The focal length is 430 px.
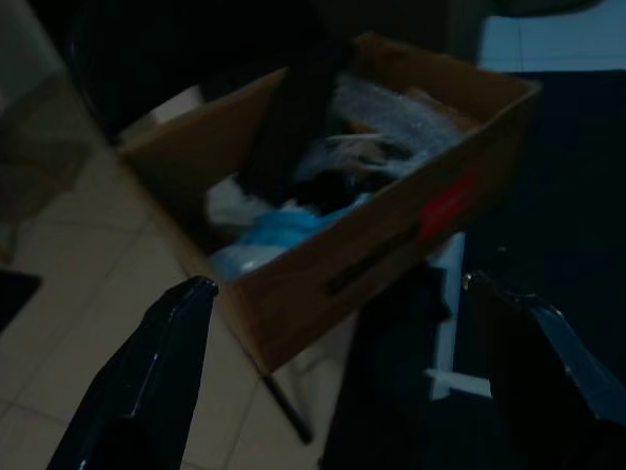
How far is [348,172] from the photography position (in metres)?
0.55

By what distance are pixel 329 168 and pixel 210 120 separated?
0.19 meters

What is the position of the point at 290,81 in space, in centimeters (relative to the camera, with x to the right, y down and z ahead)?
(-3.2, -21.9, 61.8)

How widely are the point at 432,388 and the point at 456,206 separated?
1.463 ft

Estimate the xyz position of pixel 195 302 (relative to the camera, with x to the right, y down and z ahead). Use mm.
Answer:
(-26, 15, 95)

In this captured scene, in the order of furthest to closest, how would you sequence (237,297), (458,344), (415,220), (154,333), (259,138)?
(458,344)
(259,138)
(415,220)
(237,297)
(154,333)

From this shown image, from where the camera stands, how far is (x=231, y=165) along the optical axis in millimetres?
665

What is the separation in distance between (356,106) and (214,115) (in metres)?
0.21

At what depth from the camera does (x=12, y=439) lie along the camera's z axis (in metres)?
0.92

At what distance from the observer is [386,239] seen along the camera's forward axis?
19.15 inches

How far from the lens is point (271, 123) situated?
624 mm

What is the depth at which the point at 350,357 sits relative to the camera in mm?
915

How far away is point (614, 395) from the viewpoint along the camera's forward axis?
67 millimetres

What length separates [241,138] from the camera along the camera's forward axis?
25.90 inches

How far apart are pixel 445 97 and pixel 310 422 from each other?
0.64 metres

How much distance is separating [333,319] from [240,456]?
1.561 feet

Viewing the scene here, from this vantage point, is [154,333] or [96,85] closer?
[154,333]

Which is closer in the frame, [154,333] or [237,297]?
[154,333]

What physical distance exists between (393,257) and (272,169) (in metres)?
0.20

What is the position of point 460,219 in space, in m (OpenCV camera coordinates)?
(0.198, -0.020, 0.584)

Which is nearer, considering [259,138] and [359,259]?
[359,259]

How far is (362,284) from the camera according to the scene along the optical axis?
1.672 ft

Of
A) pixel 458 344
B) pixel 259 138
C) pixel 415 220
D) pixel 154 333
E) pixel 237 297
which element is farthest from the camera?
pixel 458 344
